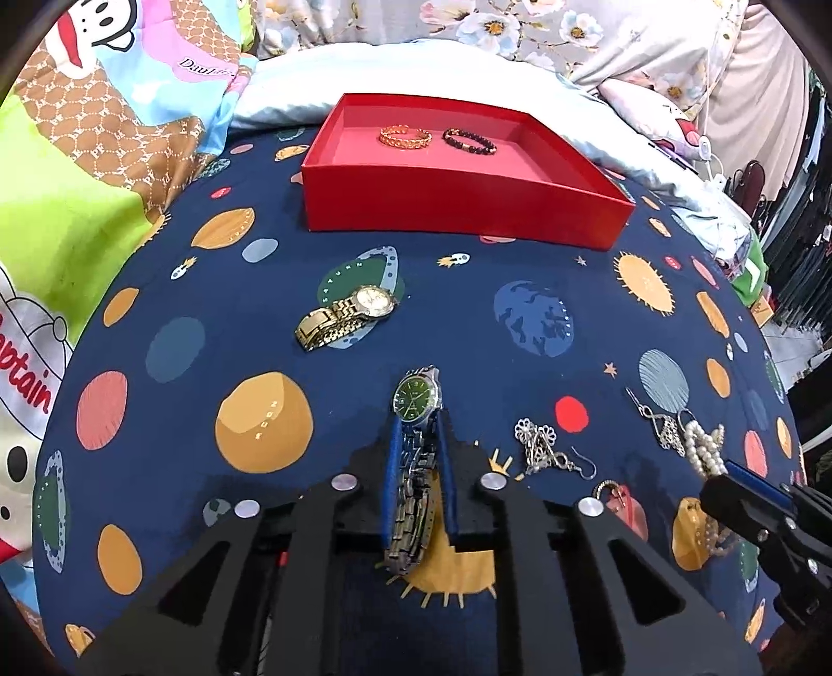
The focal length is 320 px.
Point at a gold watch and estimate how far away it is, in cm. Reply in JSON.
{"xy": [325, 325], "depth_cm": 14.5}
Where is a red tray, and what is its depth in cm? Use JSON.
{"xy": [535, 189], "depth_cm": 18.0}
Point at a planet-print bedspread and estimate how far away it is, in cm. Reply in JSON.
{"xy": [189, 355], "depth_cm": 13.5}
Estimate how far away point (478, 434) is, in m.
0.133
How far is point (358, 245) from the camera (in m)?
0.193
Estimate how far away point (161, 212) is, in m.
0.212
